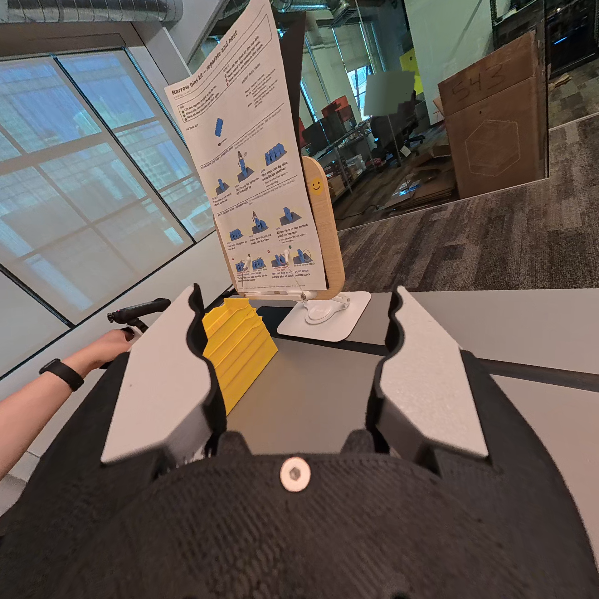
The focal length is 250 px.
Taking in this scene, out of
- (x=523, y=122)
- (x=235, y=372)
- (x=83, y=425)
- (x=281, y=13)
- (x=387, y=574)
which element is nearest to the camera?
(x=387, y=574)

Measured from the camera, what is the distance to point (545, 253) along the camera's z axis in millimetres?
1387

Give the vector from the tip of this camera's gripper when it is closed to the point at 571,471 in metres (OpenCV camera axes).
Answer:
(0.258, 0.175, 0.083)

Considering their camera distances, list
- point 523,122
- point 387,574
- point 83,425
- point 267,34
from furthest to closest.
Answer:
point 523,122 → point 267,34 → point 83,425 → point 387,574

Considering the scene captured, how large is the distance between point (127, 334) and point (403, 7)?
7.536m

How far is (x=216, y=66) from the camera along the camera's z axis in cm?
44.0

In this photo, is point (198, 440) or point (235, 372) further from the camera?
point (235, 372)

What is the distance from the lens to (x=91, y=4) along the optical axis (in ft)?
6.441

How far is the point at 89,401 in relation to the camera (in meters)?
0.069

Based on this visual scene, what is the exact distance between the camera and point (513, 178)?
204.9 centimetres

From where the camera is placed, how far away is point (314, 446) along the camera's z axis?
1.227 feet

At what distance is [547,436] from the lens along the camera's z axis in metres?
0.263

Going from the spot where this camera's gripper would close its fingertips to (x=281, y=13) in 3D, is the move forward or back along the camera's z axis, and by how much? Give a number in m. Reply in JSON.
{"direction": "forward", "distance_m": 3.795}

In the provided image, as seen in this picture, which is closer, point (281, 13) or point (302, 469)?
point (302, 469)

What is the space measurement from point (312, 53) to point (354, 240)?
460.9 centimetres

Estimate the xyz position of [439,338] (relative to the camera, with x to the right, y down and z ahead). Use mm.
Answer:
(50, 14, 90)

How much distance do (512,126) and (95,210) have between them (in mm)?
3753

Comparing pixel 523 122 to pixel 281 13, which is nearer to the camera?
pixel 523 122

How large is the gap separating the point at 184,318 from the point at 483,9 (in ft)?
23.711

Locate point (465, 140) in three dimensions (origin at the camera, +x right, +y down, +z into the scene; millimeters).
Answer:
(1358, -1297, 2051)

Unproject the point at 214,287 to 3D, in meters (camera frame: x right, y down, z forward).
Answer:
(-1.147, -0.158, 3.391)

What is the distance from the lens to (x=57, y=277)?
2.361 meters

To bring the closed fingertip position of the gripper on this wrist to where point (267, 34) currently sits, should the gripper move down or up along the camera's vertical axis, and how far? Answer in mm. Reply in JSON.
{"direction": "up", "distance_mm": 364}

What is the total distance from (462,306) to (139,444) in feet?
1.675

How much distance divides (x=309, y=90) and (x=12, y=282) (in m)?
5.399

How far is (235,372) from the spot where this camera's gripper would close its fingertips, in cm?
41.7

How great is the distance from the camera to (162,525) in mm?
44
